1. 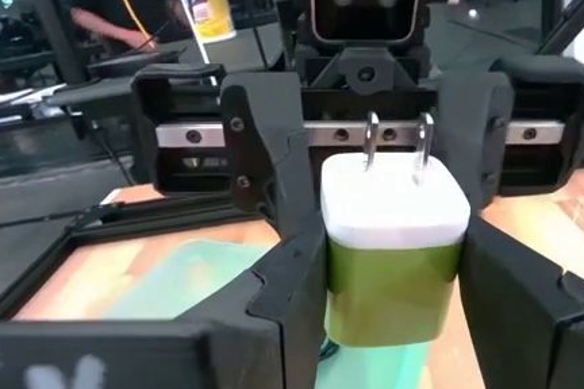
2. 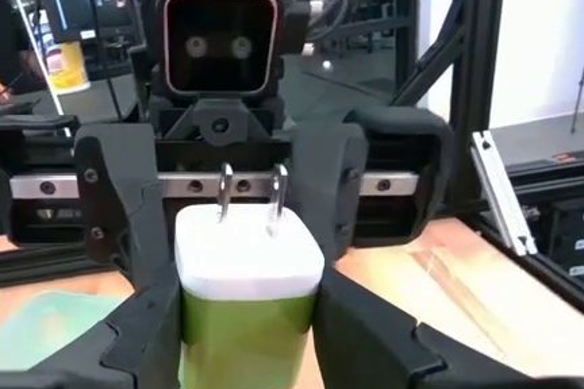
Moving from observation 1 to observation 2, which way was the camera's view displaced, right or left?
Right

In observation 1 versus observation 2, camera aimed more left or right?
Left

